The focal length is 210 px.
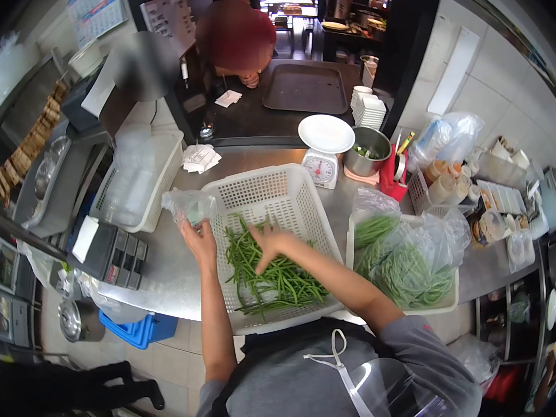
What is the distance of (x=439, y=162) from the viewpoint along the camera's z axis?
0.491 metres

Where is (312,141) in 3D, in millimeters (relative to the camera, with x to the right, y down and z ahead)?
(89, -177, 537)

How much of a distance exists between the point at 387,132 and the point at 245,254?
0.615 meters

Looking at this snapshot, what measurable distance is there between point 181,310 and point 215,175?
0.450 metres

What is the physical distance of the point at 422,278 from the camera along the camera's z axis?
39.2 cm

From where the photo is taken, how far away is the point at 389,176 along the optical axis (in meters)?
0.617

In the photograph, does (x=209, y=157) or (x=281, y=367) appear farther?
(x=209, y=157)

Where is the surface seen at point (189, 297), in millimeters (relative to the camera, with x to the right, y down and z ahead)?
(-249, 246, 523)

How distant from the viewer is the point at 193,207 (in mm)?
518

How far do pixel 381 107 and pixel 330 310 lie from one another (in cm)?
62.6

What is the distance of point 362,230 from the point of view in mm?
501

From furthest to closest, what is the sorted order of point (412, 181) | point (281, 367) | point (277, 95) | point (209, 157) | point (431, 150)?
point (277, 95) → point (209, 157) → point (412, 181) → point (431, 150) → point (281, 367)

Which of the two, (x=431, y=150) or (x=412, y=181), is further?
(x=412, y=181)

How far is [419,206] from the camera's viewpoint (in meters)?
0.578

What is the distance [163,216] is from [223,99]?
21.80 inches

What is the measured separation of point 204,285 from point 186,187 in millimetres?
420

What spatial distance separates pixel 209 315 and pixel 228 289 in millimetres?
141

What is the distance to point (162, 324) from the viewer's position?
0.918 metres

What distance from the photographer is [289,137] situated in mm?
734

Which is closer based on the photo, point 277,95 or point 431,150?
point 431,150

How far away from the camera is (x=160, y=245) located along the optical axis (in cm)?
61.6

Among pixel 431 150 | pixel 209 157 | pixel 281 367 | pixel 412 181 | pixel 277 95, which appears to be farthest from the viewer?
pixel 277 95

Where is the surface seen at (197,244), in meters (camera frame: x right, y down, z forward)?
(-0.168, 0.075, 0.418)
